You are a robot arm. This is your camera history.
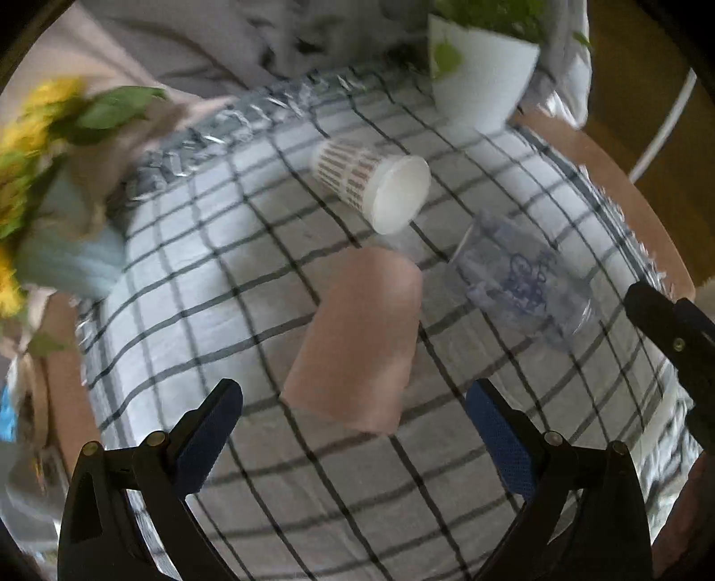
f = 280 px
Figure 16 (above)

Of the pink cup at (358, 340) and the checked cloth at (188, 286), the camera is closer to the pink cup.
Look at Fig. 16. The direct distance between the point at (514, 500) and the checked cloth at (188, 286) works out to 0.35 m.
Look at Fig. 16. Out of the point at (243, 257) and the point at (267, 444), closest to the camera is the point at (267, 444).
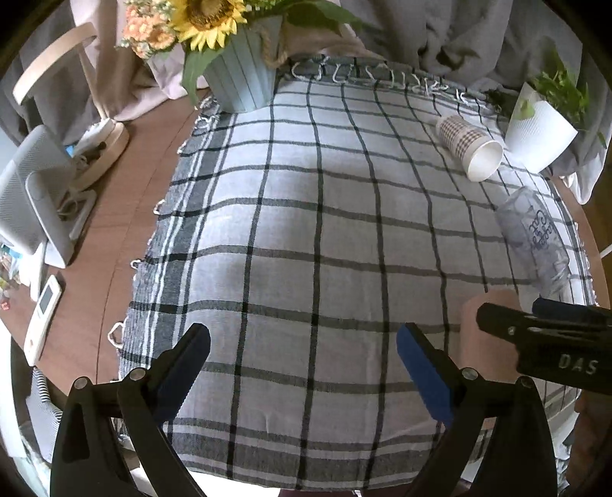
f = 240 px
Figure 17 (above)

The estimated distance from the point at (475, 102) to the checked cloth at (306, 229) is 0.50 m.
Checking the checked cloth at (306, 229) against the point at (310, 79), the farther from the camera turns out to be the point at (310, 79).
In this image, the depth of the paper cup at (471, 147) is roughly 0.21 m.
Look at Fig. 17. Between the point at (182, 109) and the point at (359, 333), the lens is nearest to the point at (359, 333).
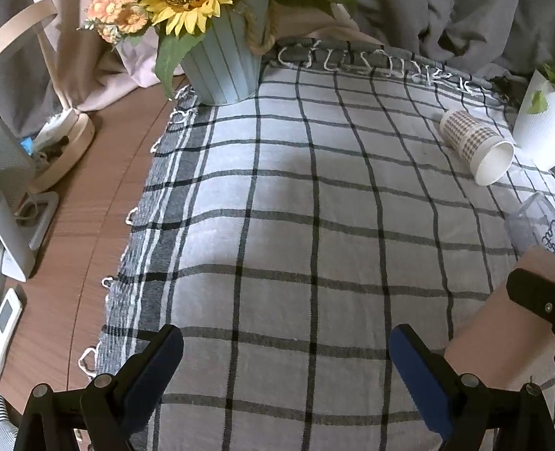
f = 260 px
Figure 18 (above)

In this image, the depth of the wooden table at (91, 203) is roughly 0.27 m.
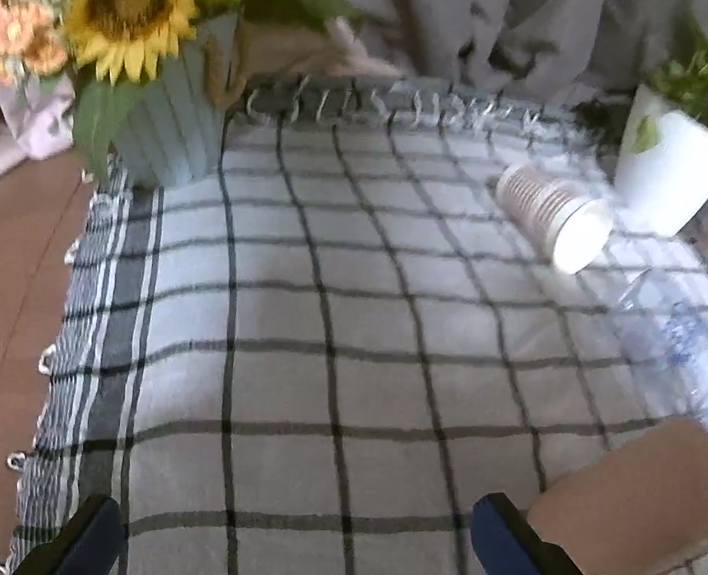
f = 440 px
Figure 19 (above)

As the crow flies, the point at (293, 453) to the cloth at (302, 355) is 0.06 m.
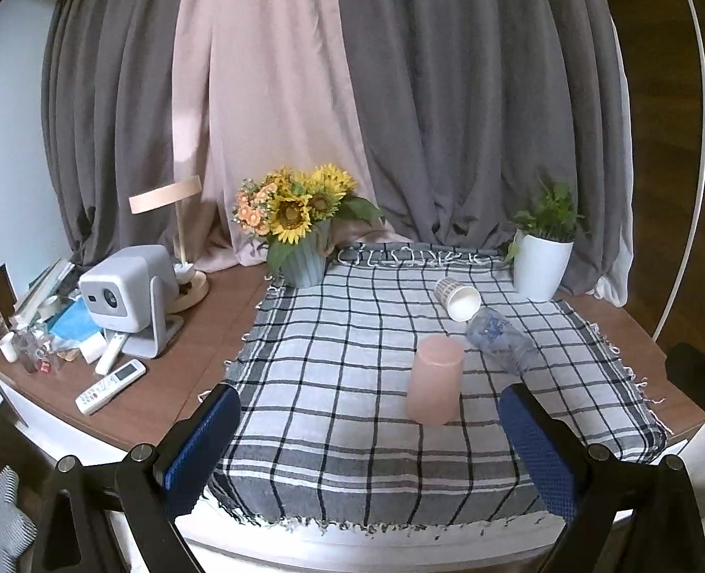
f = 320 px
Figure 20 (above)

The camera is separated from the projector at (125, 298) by 0.42 m.
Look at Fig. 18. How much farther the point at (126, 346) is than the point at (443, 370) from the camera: 0.11 m.
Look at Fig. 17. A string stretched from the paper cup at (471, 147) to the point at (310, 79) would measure 0.31 m.
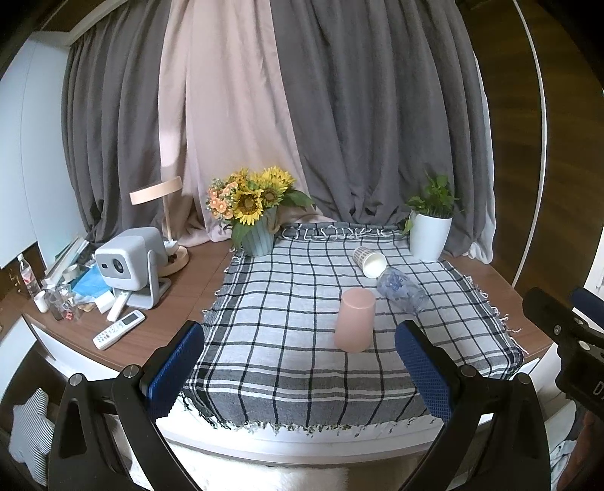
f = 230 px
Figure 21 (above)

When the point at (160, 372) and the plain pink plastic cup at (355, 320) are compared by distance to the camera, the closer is the point at (160, 372).
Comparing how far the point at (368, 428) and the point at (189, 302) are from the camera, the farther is the point at (189, 302).
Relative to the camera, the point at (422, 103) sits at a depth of 0.54 m.
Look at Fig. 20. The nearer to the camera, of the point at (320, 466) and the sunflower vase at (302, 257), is the point at (320, 466).
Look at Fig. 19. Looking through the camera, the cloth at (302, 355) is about 0.26 m away.
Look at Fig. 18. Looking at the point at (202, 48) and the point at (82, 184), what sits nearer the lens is the point at (202, 48).
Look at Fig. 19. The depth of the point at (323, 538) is 0.19 m.
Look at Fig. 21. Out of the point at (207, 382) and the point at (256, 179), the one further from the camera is the point at (256, 179).
